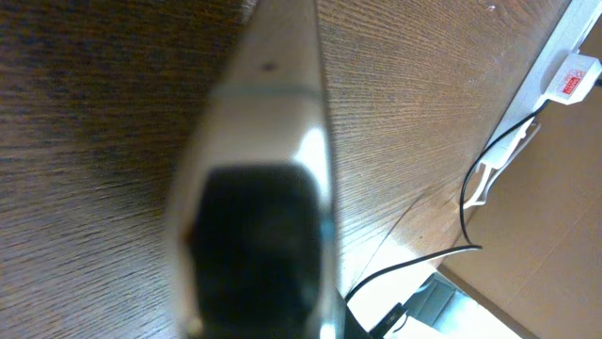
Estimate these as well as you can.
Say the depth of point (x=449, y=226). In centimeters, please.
53.1

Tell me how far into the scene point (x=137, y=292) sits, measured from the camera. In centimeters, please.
9.6

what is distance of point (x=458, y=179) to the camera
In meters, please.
0.377

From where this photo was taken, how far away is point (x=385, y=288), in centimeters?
39.8

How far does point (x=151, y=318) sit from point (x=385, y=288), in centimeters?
34.9

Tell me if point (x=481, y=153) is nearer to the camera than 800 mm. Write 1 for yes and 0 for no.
1

